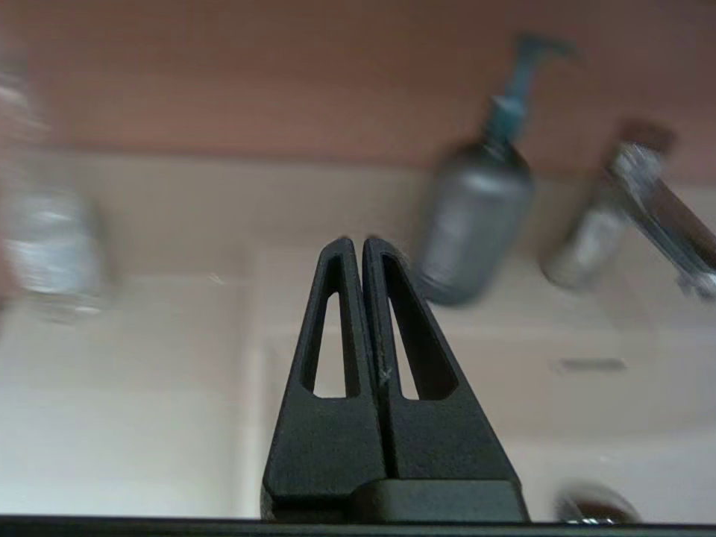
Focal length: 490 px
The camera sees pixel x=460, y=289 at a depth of 422 mm.
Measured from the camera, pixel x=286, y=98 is 396 mm away.
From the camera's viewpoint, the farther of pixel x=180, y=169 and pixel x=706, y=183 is pixel x=706, y=183.
